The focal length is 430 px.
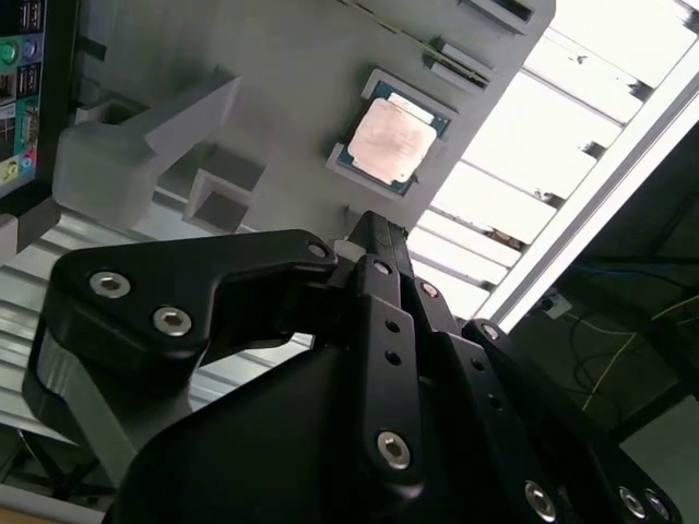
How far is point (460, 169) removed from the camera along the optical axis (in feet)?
0.941

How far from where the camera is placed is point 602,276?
1.252 metres

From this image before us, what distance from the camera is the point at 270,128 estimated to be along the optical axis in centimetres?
27.1

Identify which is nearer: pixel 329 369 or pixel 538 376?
pixel 329 369

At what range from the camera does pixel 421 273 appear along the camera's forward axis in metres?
0.333

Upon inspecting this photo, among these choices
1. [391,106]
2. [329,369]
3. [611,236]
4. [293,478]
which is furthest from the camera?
[611,236]

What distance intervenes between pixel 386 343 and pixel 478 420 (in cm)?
2.2

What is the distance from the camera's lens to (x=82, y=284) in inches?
2.78

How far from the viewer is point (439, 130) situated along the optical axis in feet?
0.843

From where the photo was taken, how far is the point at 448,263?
327 millimetres

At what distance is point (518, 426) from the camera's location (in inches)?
3.21

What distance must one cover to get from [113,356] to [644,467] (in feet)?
6.696

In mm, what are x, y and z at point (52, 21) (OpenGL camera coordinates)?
(-162, 131, -235)

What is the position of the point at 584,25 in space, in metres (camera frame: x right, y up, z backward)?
(0.134, 0.132, -0.242)

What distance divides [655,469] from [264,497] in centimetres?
200.0

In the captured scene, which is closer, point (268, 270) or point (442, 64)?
point (268, 270)

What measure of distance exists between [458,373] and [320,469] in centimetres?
3.8

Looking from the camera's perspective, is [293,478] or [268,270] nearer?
[293,478]

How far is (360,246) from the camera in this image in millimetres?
149

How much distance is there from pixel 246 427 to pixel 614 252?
138.1cm

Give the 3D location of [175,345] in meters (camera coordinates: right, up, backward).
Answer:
(-0.028, -0.014, -0.069)

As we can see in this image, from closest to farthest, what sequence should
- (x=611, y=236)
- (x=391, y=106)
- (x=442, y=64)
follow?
(x=442, y=64) < (x=391, y=106) < (x=611, y=236)
